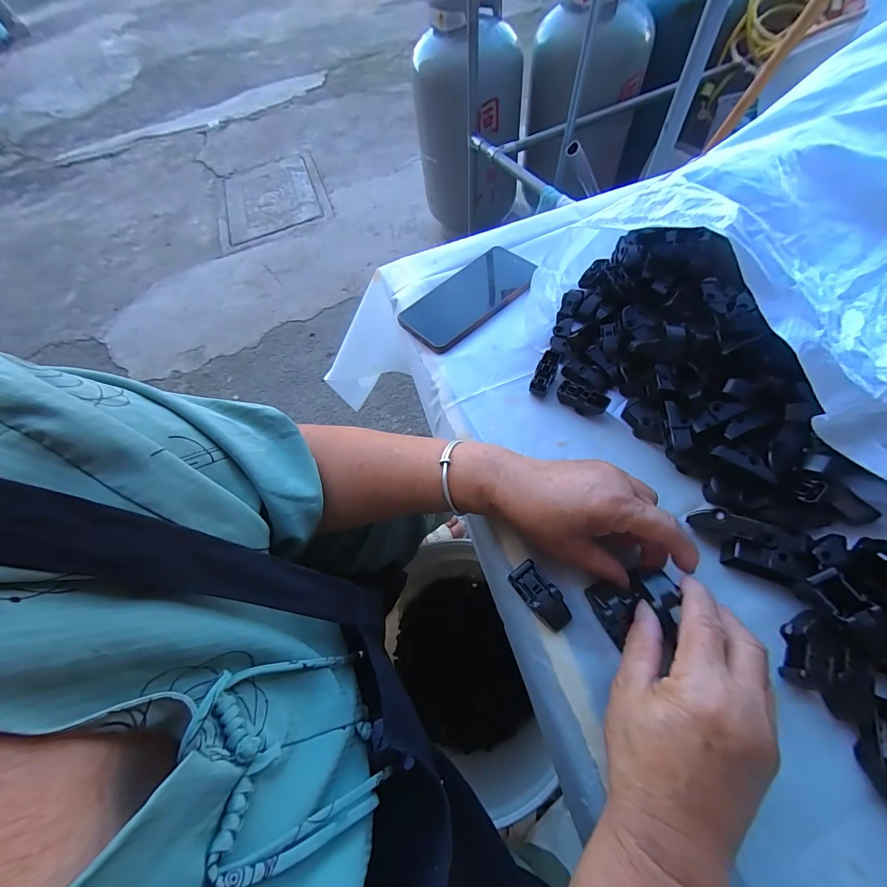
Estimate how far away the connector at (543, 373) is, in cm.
36.9
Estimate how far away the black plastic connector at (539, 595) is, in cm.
27.7
